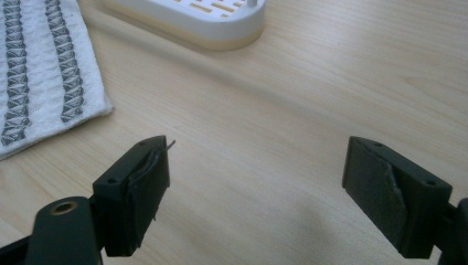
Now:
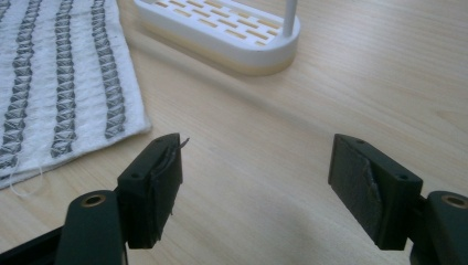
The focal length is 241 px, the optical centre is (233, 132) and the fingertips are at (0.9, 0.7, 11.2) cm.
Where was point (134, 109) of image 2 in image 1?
[94, 90]
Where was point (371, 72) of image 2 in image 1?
[341, 42]
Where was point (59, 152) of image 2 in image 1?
[10, 140]
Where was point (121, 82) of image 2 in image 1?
[79, 63]
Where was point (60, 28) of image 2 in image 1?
[9, 8]
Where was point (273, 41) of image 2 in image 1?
[237, 12]
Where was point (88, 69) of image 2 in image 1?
[43, 50]
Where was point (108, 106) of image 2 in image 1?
[65, 89]
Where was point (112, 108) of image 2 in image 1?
[69, 91]
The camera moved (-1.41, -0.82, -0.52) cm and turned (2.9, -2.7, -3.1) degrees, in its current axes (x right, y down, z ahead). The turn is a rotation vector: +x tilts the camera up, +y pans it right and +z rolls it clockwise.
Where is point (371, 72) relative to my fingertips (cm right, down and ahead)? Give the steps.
In image 1: (341, 42)
Lens distortion: small
Without the rotation = (341, 42) rotated by (-2.9, 2.7, 3.1) degrees = (357, 60)
Parallax in x = 357 - 371 = -14 px
Pixels from centre = 357 - 233 = 124 px
Depth = (focal length * move right - pixels from centre * move ahead) / parallax = (241 * (-1.41) - 124 * (-0.52)) / (-14) = (-339.81 - (-64.48)) / (-14) = -275.33 / (-14) = 19.7 cm
Right of the camera ≈ 11.4 cm
Down from the camera ≈ -5.0 cm
Offset = (right, down, depth) - fingertips = (11.4, -5.0, 19.7) - (0.9, 0.7, 11.2) = (10.5, -5.7, 8.5) cm
Between the fingers? no
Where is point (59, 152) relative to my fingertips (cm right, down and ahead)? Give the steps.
In image 1: (10, 140)
Lens distortion: small
Without the rotation = (10, 140) rotated by (-2.9, 2.7, 3.1) degrees = (29, 140)
Parallax in x = 29 - 59 = -30 px
Pixels from centre = 29 - 233 = -204 px
Depth = (focal length * move right - pixels from centre * move ahead) / parallax = (241 * (-1.41) - (-204) * (-0.52)) / (-30) = (-339.81 - 106.08) / (-30) = -445.89 / (-30) = 14.9 cm
Right of the camera ≈ -10.9 cm
Down from the camera ≈ 1.3 cm
Offset = (right, down, depth) - fingertips = (-10.9, 1.3, 14.9) - (0.9, 0.7, 11.2) = (-11.8, 0.6, 3.7) cm
Between the fingers? no
